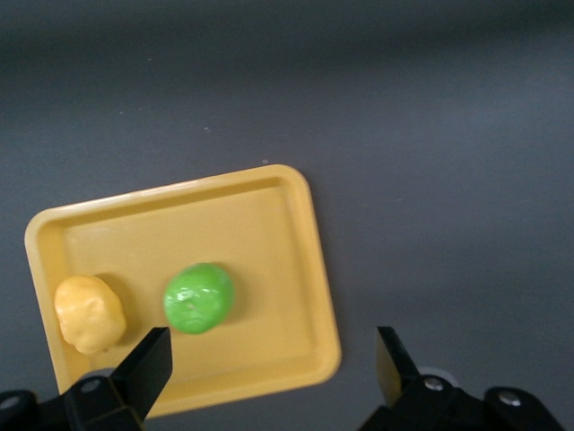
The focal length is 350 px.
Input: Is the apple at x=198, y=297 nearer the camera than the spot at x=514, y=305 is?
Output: yes
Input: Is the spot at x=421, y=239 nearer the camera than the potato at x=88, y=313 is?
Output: no
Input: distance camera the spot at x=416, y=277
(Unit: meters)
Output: roughly 0.439 meters
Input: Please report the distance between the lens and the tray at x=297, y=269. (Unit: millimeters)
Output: roughly 433 millimeters
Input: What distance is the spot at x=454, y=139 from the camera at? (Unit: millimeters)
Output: roughly 432 millimeters
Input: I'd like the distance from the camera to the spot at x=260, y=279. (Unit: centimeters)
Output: roughly 43.2 centimeters
